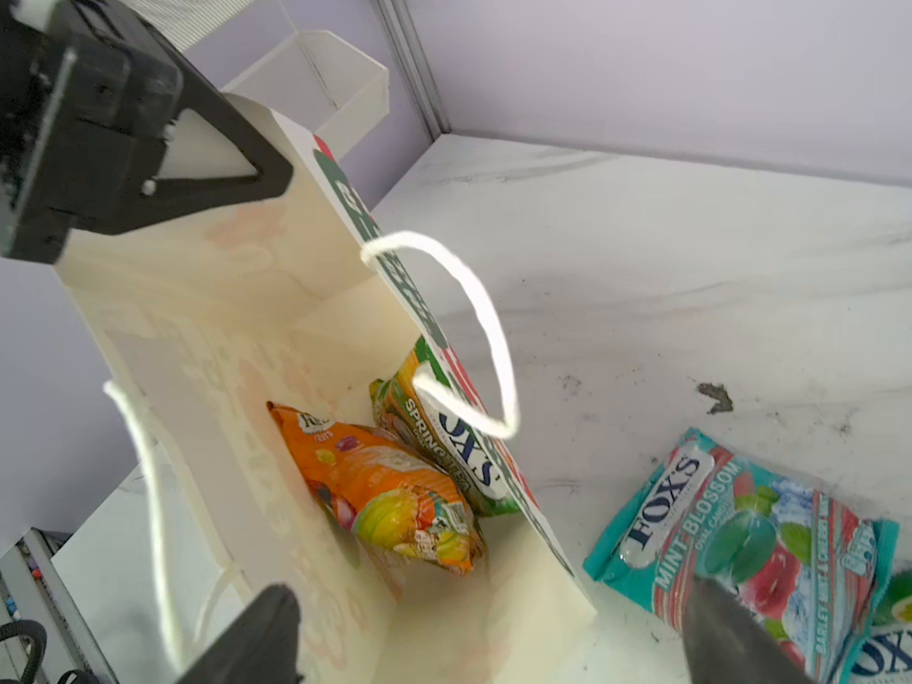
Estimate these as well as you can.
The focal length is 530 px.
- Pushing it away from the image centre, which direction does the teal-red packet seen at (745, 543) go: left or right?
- Right
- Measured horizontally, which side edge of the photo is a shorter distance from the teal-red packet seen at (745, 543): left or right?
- Right
